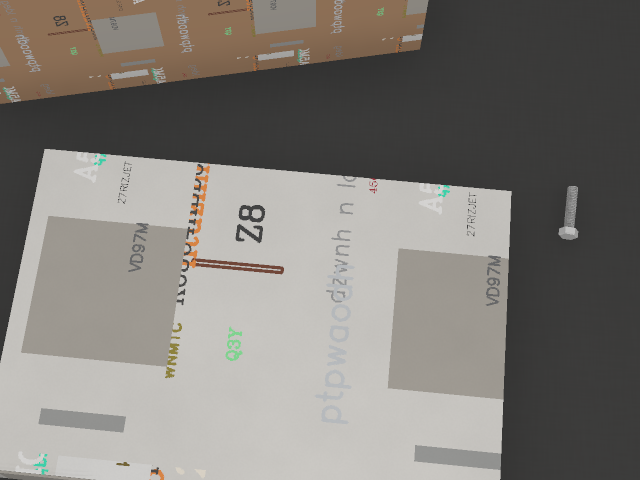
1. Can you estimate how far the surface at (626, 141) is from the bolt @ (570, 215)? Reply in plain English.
Going straight from the bolt @ (570, 215) to the surface at (626, 141) covers 5.3 cm.
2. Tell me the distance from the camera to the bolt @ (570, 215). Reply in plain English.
The z-distance from the camera to the bolt @ (570, 215) is 50.1 cm.
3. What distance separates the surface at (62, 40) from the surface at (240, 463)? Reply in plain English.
The Euclidean distance from the surface at (62, 40) to the surface at (240, 463) measures 20.5 cm.
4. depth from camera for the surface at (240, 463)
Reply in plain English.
In this image, the depth of the surface at (240, 463) is roughly 44.8 cm.
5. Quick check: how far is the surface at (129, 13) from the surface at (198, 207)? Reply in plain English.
distance from the surface at (129, 13) to the surface at (198, 207) is roughly 9.1 cm
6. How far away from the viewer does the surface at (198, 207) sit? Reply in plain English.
The distance between the lens and the surface at (198, 207) is 48.9 cm.
